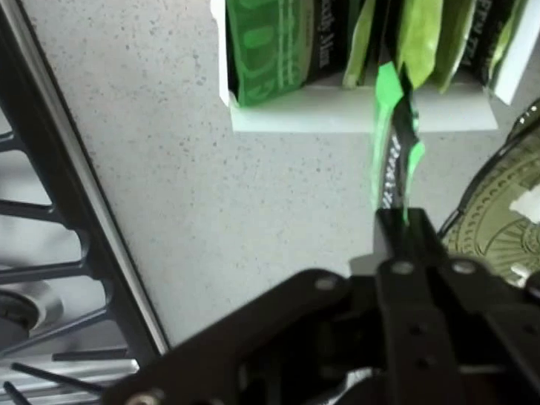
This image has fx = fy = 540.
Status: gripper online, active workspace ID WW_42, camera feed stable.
1. How far is the green packet at (394, 167) from where the picture was taken in millimeters? Return JSON.
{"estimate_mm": 155}
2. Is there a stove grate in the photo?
Yes, on the left.
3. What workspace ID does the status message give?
The active workspace ID is WW_42.
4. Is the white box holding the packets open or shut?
Open.
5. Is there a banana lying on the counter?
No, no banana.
